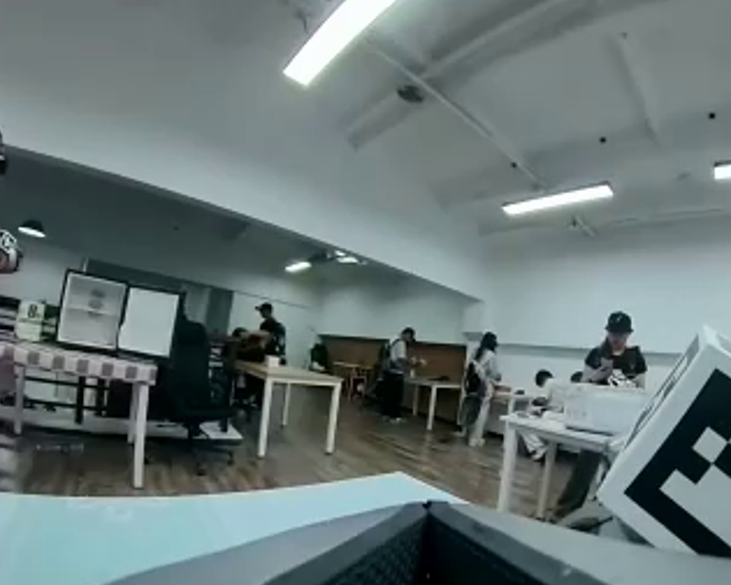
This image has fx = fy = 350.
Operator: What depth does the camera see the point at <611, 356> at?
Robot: 6.1 ft
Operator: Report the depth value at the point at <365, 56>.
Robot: 9.3 ft
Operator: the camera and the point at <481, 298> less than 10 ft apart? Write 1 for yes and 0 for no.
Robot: 0
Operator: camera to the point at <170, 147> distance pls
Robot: 9.4 ft
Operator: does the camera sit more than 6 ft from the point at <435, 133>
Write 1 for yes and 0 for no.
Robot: 1
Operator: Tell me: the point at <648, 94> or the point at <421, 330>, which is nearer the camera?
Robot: the point at <648, 94>
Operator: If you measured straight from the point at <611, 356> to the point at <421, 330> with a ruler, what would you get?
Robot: 12.1 ft
